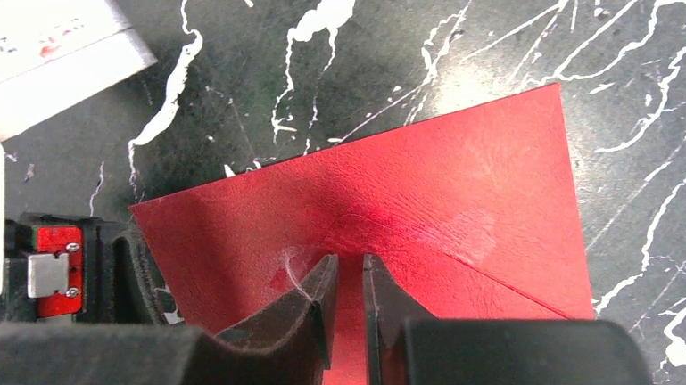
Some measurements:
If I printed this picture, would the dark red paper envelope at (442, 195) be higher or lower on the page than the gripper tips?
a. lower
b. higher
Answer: b
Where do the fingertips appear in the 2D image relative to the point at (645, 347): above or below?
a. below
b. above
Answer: b
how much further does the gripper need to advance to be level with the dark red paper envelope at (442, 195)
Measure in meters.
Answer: 0.015 m.
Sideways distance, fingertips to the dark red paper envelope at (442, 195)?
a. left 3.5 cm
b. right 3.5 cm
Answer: b
